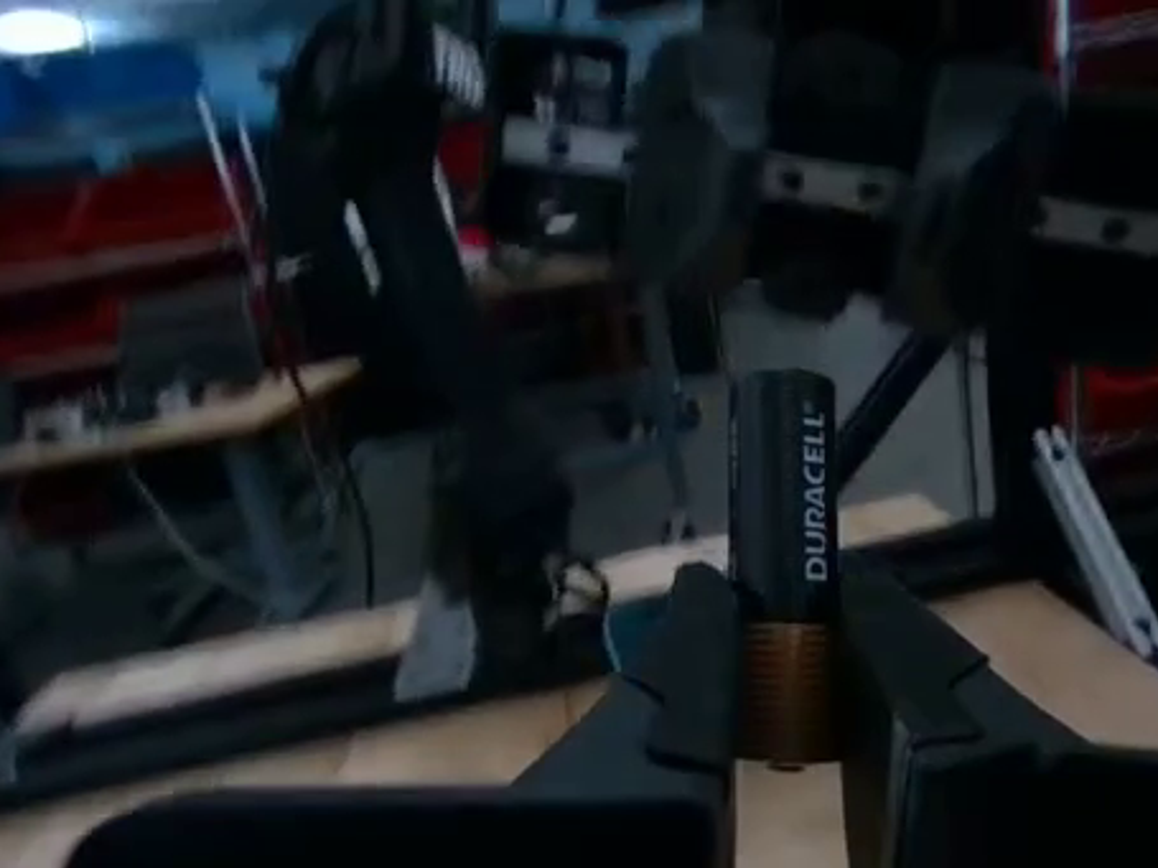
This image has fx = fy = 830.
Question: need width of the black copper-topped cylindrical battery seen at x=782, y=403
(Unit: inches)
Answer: Roughly 0.5 in

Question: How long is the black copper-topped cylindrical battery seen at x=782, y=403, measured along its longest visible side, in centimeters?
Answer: Roughly 4.5 cm

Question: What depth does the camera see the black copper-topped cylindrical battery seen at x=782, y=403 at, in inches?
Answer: Roughly 3.9 in

